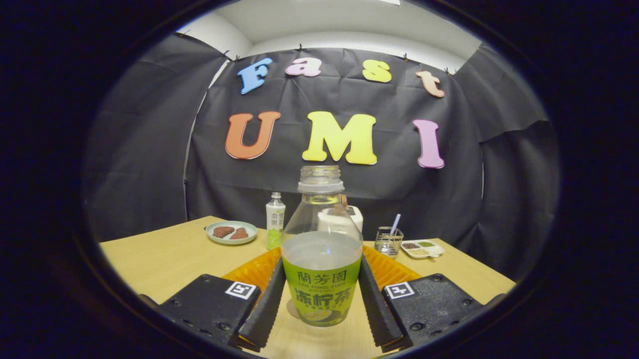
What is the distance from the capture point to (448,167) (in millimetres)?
654

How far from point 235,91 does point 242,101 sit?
141 millimetres

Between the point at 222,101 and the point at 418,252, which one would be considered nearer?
the point at 418,252

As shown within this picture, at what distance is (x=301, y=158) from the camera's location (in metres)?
0.722

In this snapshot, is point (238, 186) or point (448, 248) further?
point (238, 186)

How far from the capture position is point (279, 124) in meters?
0.741

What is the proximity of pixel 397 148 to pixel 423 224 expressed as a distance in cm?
45.2

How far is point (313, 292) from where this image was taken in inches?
3.46

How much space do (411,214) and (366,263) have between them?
696 mm

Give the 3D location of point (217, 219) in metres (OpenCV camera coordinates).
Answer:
(-0.559, 0.218, 0.688)

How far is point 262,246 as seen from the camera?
483mm

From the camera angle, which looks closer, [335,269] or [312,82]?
[335,269]

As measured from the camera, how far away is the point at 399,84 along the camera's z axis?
0.732 metres

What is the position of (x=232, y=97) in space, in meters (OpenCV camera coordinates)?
(-0.588, -0.629, 0.768)

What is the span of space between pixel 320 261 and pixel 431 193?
78.1 centimetres

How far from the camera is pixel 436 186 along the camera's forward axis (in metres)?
0.661

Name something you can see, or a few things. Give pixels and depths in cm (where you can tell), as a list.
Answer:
- orange coaster (254, 269): 8.9 cm
- bottle (321, 259): 8.9 cm
- glass cup (388, 241)
- counter (164, 259)

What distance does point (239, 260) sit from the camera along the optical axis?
0.351 metres
